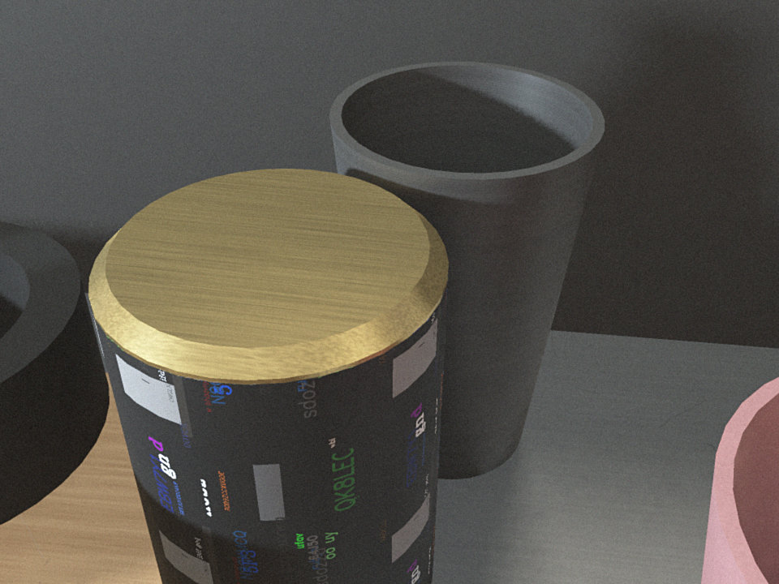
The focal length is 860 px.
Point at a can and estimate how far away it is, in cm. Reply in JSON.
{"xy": [279, 377], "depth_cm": 15.1}
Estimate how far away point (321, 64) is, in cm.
54.2
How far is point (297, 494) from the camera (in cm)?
16.9
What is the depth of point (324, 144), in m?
0.58
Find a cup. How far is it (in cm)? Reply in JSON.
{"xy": [481, 221], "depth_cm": 20.3}
